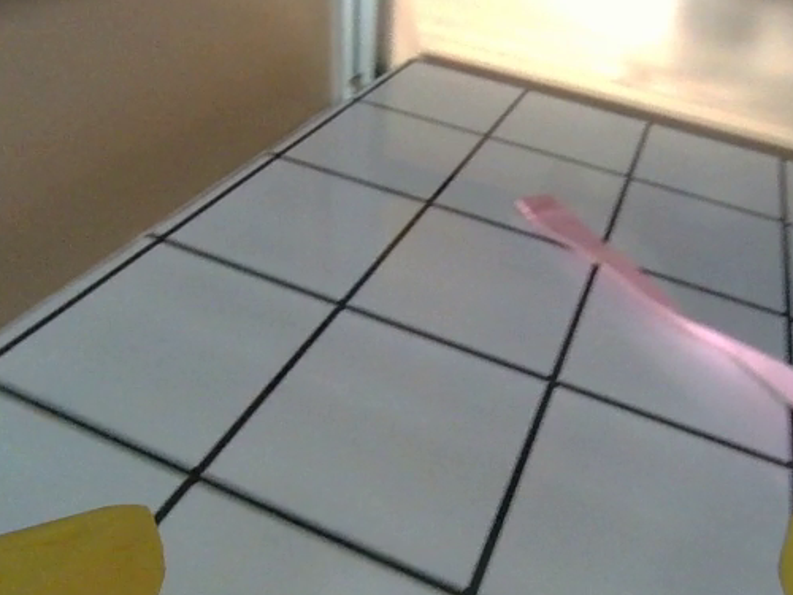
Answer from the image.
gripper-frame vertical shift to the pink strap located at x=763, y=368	Down: 70 millimeters
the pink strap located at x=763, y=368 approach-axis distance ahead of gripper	163 millimeters
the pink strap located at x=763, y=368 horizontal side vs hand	Right
